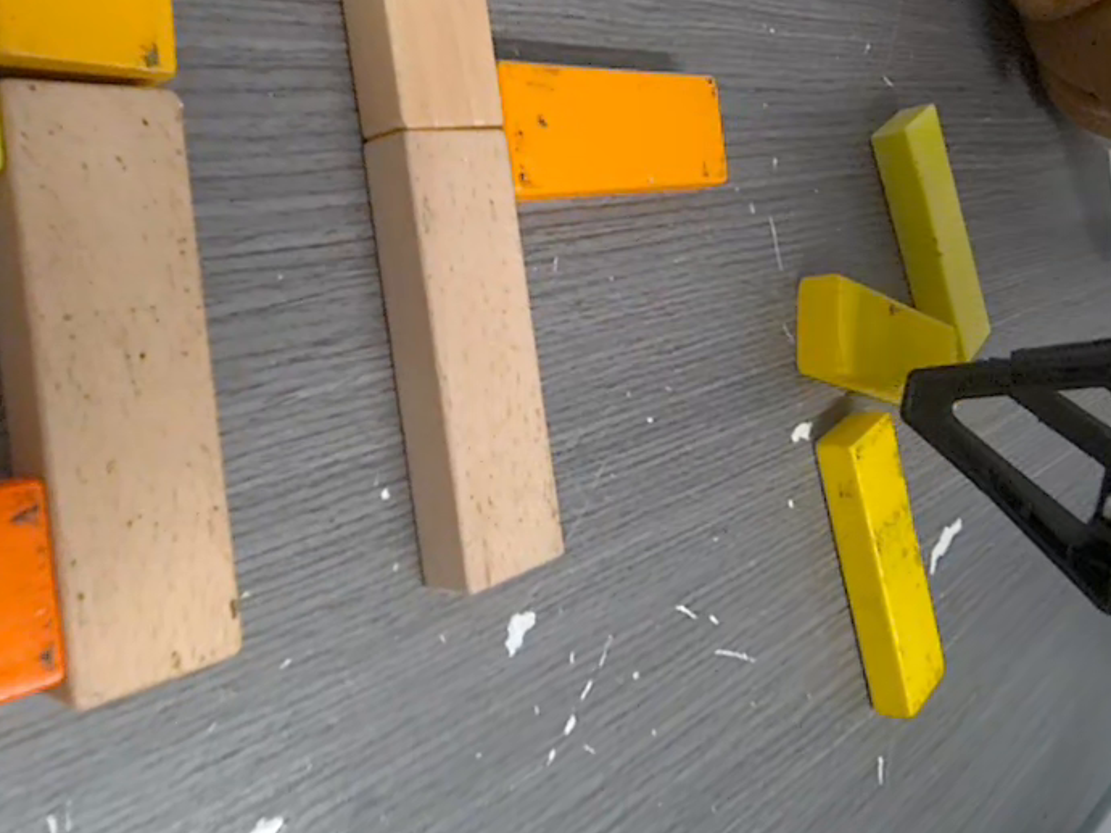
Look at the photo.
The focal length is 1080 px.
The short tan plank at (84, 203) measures three centimetres across.
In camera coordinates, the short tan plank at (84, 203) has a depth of seventeen centimetres.
